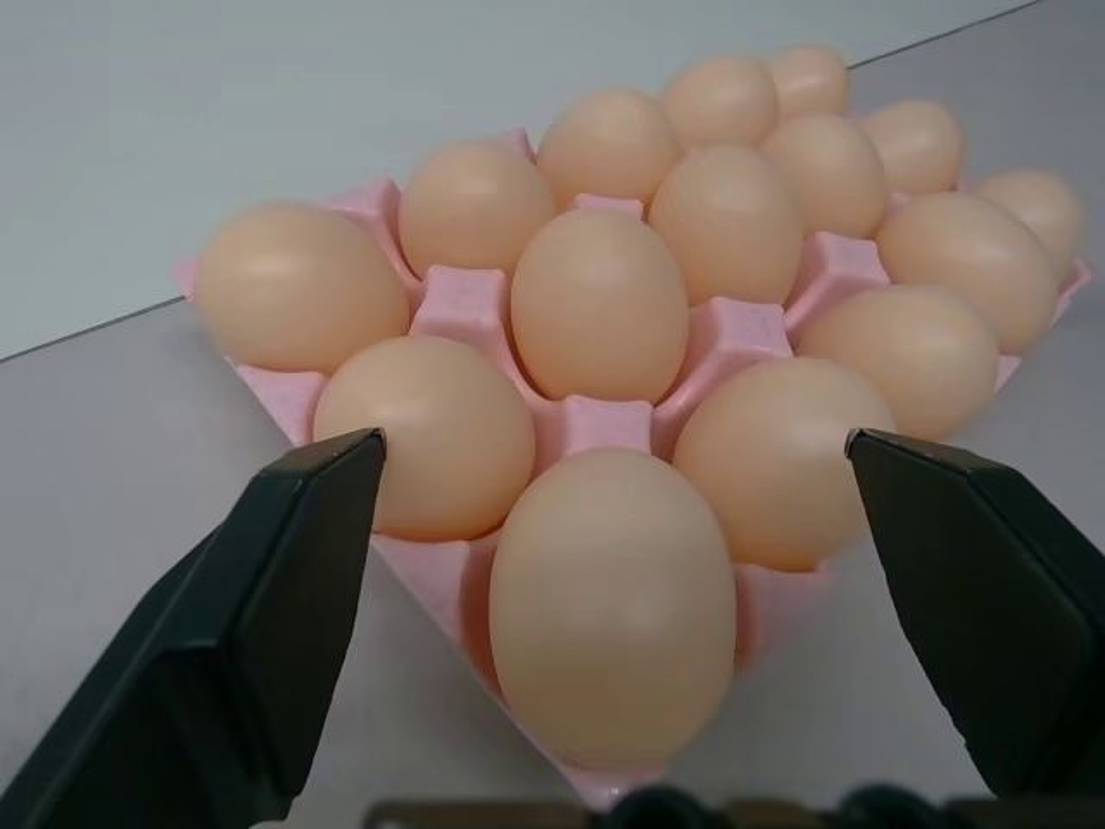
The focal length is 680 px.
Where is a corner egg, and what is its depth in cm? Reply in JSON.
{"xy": [612, 607], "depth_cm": 8.6}
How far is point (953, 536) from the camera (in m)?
0.077
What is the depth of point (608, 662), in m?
0.086
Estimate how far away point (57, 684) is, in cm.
11.8
